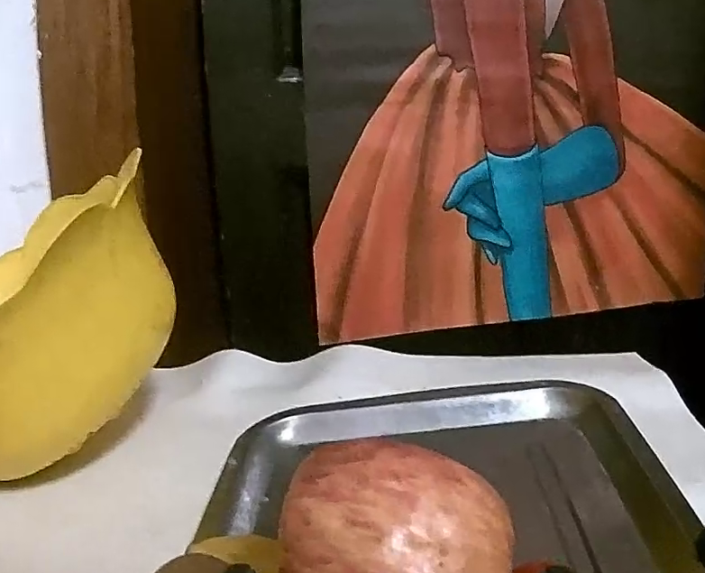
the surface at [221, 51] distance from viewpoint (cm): 68.2
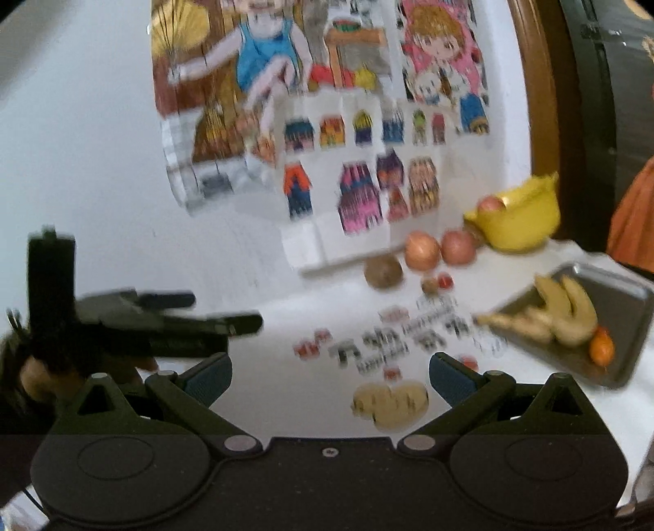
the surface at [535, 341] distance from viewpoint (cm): 29.1
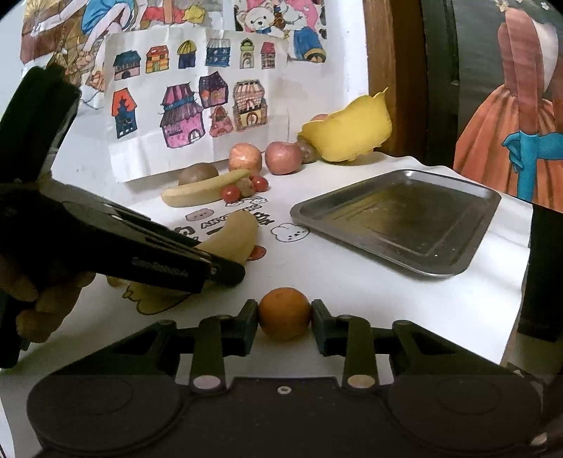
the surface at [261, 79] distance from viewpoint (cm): 45.3
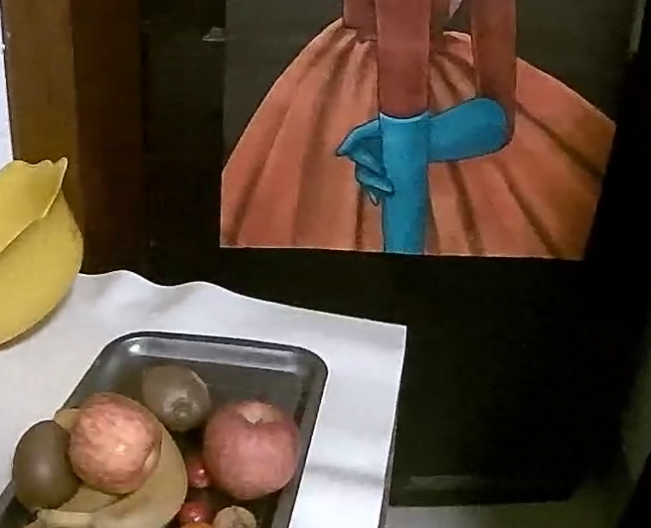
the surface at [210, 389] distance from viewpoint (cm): 62.8
